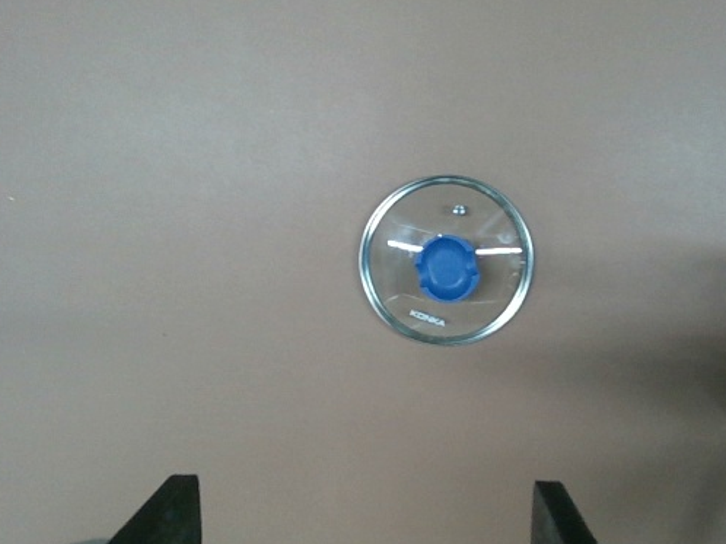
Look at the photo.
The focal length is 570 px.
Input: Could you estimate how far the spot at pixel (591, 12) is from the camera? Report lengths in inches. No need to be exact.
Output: 21
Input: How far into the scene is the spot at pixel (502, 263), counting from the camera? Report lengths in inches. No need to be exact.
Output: 22
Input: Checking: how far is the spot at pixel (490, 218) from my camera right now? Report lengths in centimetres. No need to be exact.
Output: 56
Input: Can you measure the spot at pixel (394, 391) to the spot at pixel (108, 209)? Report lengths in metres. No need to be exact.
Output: 0.35
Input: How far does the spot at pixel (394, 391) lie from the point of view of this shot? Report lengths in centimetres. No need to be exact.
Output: 59
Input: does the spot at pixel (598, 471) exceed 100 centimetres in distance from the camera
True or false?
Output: False
